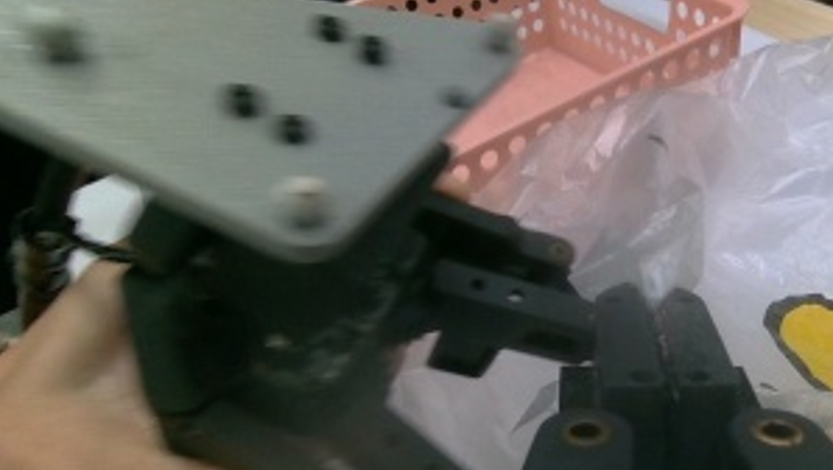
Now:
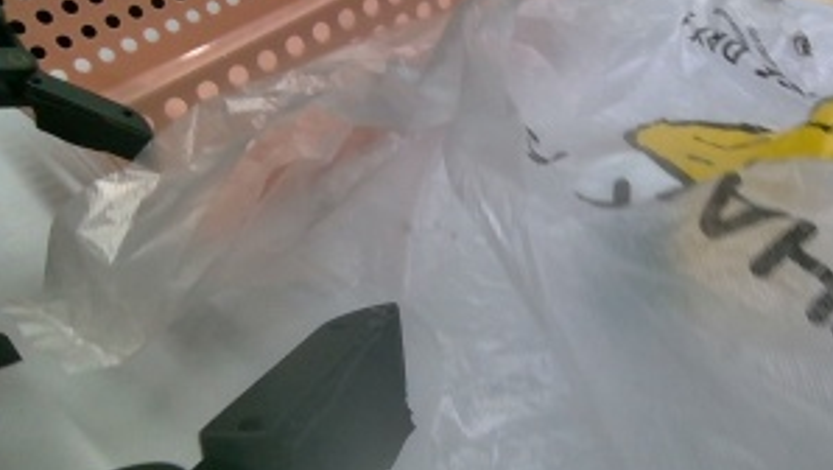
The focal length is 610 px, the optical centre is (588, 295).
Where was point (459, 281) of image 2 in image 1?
out of view
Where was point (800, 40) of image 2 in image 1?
out of view
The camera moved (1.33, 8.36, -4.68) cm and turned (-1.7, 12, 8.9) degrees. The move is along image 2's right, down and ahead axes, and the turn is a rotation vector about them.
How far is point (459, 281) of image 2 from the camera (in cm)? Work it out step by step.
Same point in image 1: out of view, so can't triangulate
Estimated depth ≈ 27.2 cm
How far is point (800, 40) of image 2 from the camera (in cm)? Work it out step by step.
Same point in image 1: out of view, so can't triangulate
Estimated depth ≈ 35.4 cm
